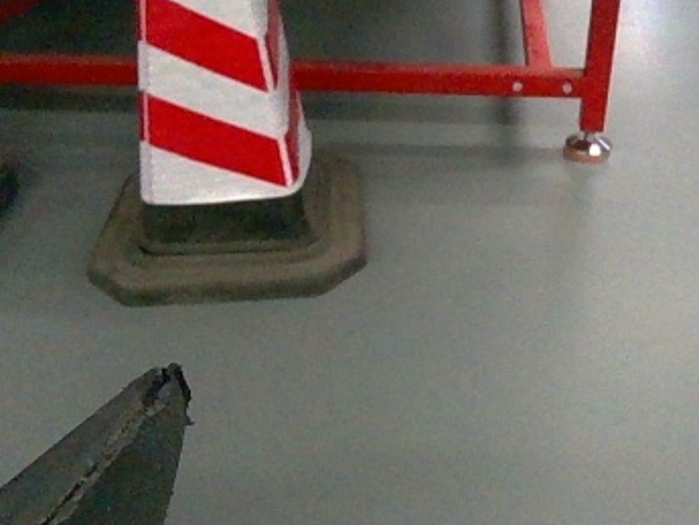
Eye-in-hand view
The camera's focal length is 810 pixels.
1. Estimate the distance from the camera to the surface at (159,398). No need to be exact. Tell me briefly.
0.10 metres.
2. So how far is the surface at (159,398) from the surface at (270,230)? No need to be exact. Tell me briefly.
Somewhere around 1.00 metres.
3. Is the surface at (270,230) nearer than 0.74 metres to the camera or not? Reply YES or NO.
NO
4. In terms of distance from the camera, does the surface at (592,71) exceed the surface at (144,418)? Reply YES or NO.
YES
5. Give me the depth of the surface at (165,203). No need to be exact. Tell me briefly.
It's 1.07 metres away.
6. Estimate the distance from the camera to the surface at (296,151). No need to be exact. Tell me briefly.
I'd say 1.09 metres.
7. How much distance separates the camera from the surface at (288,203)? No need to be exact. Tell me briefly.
Looks like 1.08 metres.
